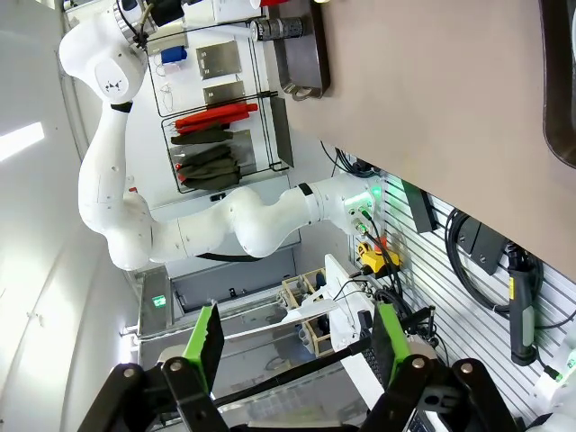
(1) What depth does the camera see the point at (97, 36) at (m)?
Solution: 0.396m
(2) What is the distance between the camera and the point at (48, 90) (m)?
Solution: 2.461m
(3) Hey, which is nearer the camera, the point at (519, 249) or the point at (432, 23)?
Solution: the point at (432, 23)
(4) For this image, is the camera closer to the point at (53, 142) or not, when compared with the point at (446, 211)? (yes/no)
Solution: no
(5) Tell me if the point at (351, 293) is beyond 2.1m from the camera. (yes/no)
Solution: no
